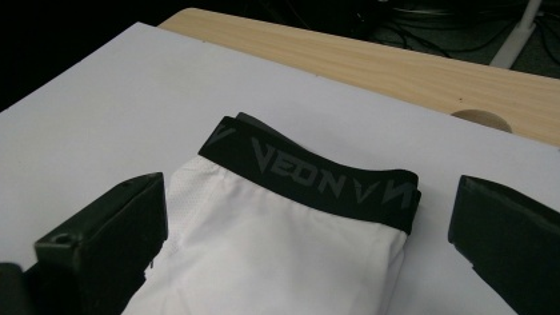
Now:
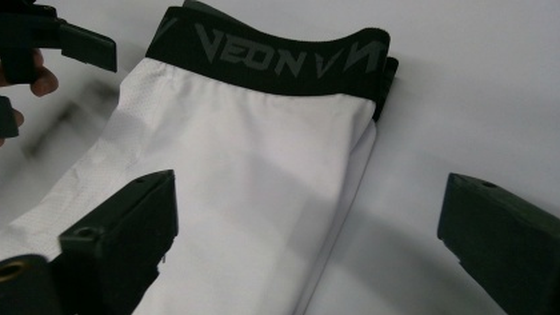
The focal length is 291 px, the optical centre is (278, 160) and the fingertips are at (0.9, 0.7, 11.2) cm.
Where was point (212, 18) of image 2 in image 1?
[265, 134]
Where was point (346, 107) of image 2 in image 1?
[384, 236]
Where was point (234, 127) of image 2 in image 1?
[277, 232]
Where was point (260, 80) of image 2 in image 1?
[305, 195]
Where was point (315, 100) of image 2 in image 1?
[355, 223]
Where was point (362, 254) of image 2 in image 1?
out of view
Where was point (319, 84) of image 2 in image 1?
[358, 209]
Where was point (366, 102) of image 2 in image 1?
[399, 232]
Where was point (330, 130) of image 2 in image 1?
[369, 253]
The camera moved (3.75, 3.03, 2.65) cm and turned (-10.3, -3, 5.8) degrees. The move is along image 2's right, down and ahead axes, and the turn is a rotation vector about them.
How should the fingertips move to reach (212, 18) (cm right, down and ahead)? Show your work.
In image 1: (265, 134)
Lens distortion: small
With the camera's turn undone = (265, 134) rotated by (10.3, 3, -5.8) degrees = (275, 81)
Parallax in x = 275 - 212 = 63 px
Pixels from centre = 275 - 278 = -3 px
Depth = (focal length * move right - pixels from centre * move ahead) / parallax = (291 * 3.75 - (-3) * 2.65) / 63 = (1091.25 - (-7.95)) / 63 = 1099.2 / 63 = 17.4 cm
Right of the camera = (x - centre x) * depth / focal length = (212 - 278) * 17.4 / 291 = -3.9 cm
Down from the camera = (y - centre y) * depth / focal length = (18 - 160) * 17.4 / 291 = -8.5 cm
From the fingertips = (right, down, depth) - fingertips = (-3.9, -8.5, 17.4) - (0.9, 0.7, 11.2) = (-4.8, -9.2, 6.2) cm
Would closing now pinch that exact spot? no
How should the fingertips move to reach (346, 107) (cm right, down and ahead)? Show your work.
In image 1: (384, 236)
Lens distortion: small
With the camera's turn undone = (384, 236) rotated by (10.3, 3, -5.8) degrees = (403, 171)
Parallax in y = 171 - 107 = 64 px
Pixels from centre = 171 - 160 = 11 px
Depth = (focal length * move down - pixels from centre * move ahead) / parallax = (291 * 3.03 - 11 * 2.65) / 64 = (881.73 - 29.15) / 64 = 852.58 / 64 = 13.3 cm
Right of the camera = (x - centre x) * depth / focal length = (346 - 278) * 13.3 / 291 = 3.1 cm
Down from the camera = (y - centre y) * depth / focal length = (107 - 160) * 13.3 / 291 = -2.4 cm
From the fingertips = (right, down, depth) - fingertips = (3.1, -2.4, 13.3) - (0.9, 0.7, 11.2) = (2.2, -3.1, 2.1) cm
Would closing now pinch that exact spot? no
